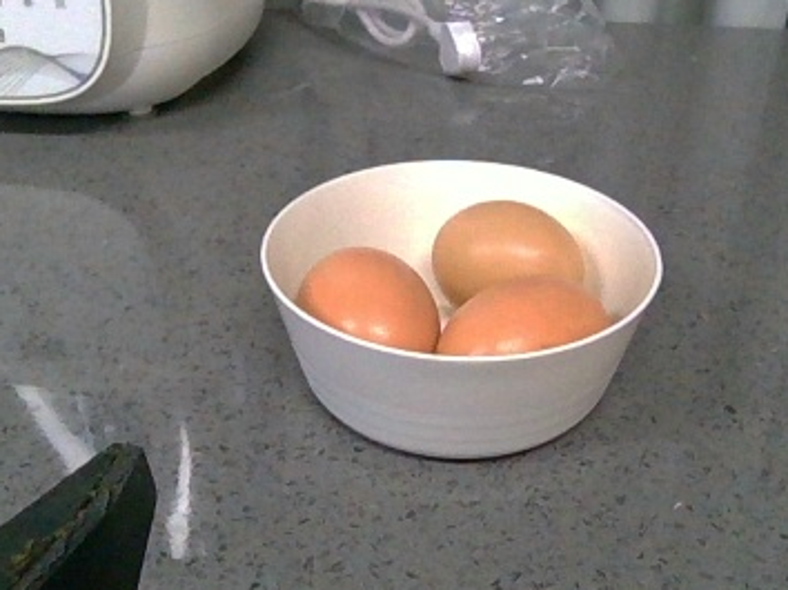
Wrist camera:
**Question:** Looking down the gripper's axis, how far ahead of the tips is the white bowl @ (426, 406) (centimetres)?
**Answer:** 11.0 centimetres more.

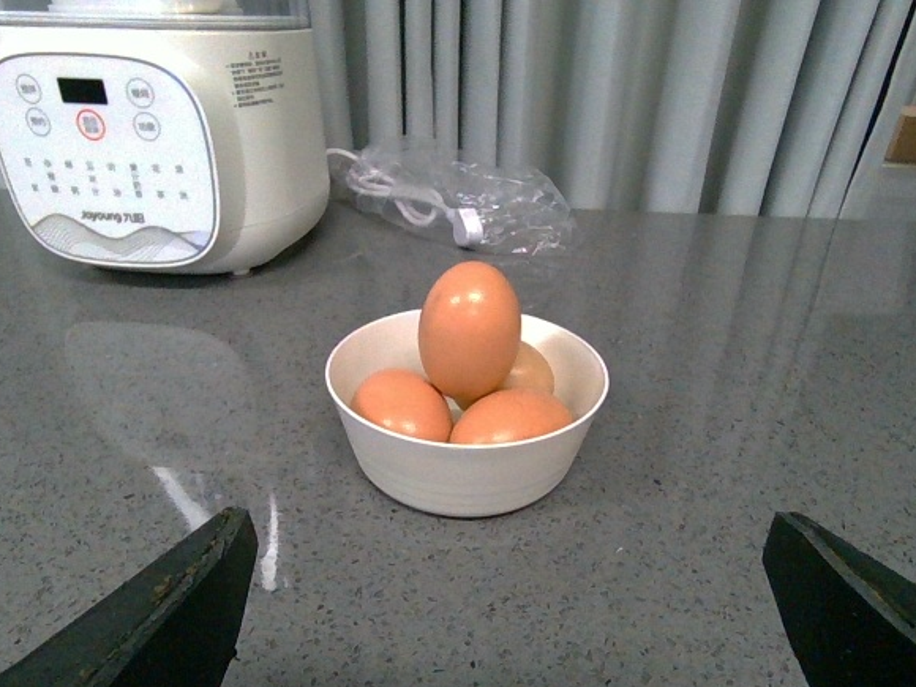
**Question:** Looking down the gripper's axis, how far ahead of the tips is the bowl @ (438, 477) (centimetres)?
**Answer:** 11.2 centimetres more.

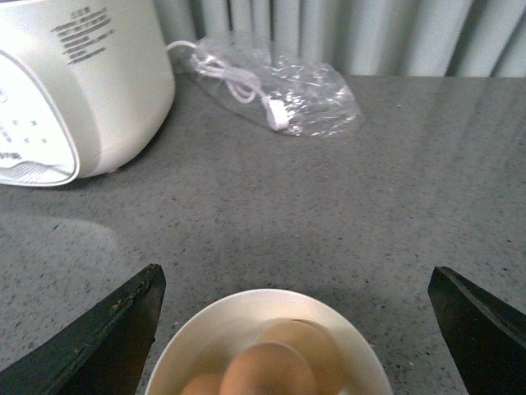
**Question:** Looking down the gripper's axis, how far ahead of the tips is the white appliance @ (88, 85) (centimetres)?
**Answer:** 19.6 centimetres more.

